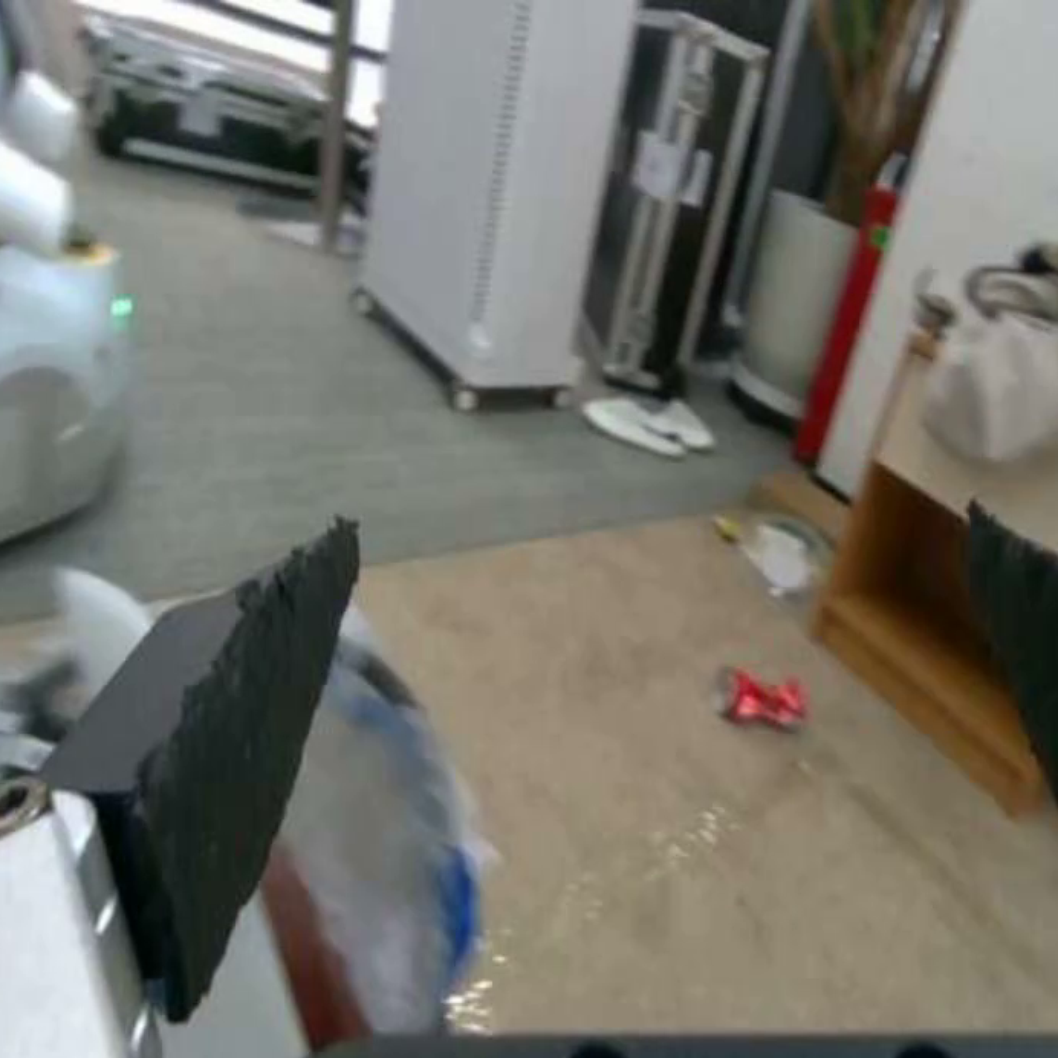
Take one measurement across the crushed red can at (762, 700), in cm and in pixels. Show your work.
Real size ~ 13.7 cm
Opposite edges: (716, 691), (807, 709)
Size in pixels = sqrt((807 - 716)**2 + (709 - 691)**2) = 93 px
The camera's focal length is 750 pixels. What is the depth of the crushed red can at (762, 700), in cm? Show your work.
Depth = focal length * real size / size in pixels = 750 * 13.7 / 93 = 110.5 cm
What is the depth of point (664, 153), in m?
1.965
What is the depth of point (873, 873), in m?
0.953
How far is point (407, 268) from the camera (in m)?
1.794
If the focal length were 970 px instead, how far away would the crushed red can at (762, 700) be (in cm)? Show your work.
Depth = focal length * real size / size in pixels = 970 * 13.7 / 93 = 142.9 cm
